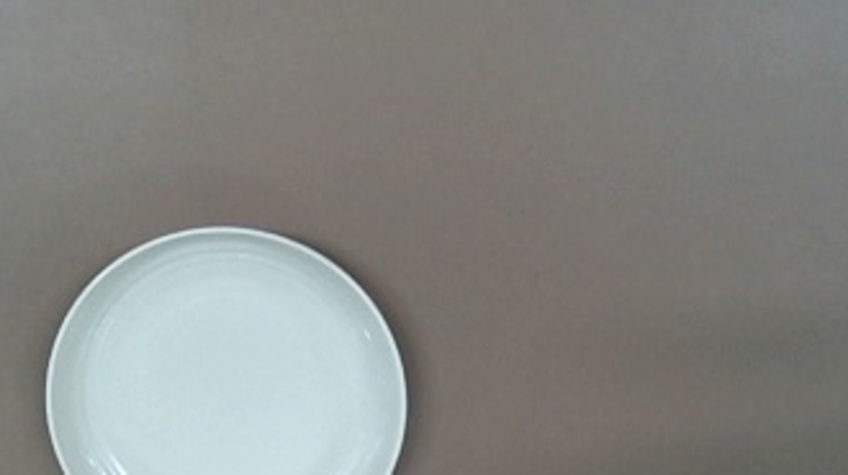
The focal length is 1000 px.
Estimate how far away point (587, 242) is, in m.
0.55
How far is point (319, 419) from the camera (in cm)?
56.9
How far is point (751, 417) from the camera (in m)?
0.57
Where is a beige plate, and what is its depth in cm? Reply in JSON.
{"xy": [229, 399], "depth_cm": 56.8}
